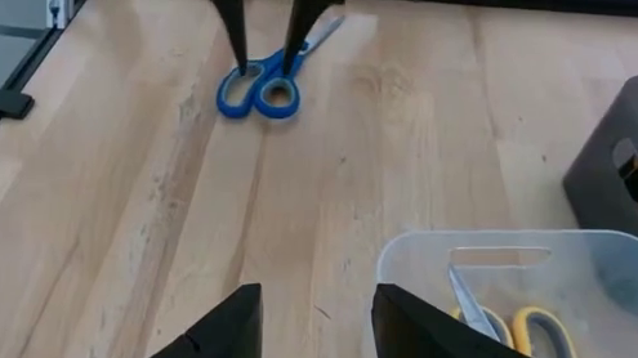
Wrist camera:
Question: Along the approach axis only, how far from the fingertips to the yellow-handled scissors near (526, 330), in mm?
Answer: 107 millimeters.

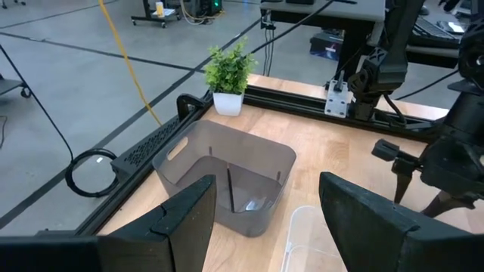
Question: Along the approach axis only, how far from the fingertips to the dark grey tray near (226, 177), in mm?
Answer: 304 millimeters.

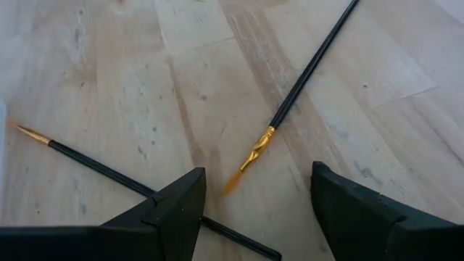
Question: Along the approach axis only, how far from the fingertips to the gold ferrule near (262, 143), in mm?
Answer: 12 millimeters.

